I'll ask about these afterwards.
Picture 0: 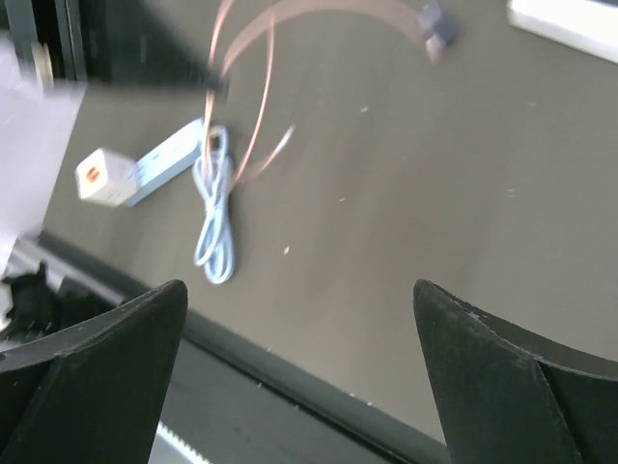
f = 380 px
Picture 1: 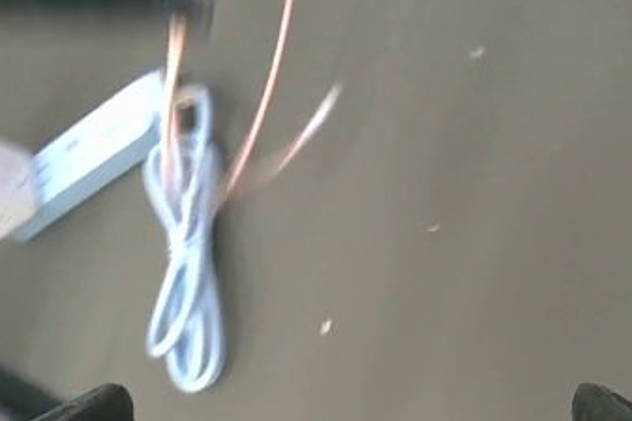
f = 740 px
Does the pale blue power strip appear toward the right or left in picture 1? left
